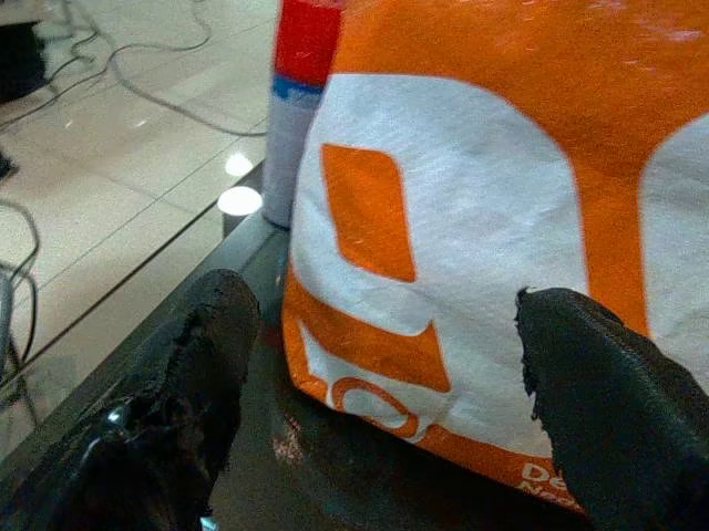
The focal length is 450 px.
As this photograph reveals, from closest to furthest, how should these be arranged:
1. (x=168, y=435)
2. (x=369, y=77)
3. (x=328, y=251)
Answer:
(x=168, y=435) < (x=369, y=77) < (x=328, y=251)

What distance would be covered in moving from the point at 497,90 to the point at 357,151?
0.065 metres

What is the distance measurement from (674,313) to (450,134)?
0.337 ft

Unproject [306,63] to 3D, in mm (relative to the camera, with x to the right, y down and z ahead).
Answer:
(-34, -138, 311)

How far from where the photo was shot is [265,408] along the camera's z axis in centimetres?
27.6

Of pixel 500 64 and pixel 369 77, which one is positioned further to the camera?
pixel 369 77

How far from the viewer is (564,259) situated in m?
0.164

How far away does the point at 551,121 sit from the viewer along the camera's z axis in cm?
14.6

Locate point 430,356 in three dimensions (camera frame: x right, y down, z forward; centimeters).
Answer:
(3.8, 4.8, 22.1)

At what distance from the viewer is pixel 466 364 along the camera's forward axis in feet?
0.699

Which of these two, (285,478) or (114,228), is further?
(114,228)

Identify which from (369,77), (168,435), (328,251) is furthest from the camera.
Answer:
(328,251)

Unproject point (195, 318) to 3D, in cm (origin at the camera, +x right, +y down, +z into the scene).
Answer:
(-2.7, 1.0, 7.6)

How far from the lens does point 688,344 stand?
0.162 meters

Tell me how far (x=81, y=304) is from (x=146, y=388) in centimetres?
105.2

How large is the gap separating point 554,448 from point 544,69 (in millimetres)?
114

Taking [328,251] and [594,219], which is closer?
[594,219]

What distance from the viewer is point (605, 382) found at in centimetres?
7.3

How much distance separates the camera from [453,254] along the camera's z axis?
0.185m

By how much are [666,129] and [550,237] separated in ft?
0.158

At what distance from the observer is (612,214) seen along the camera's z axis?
150 millimetres

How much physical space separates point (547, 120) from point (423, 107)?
0.147 ft

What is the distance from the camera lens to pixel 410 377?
23.6cm
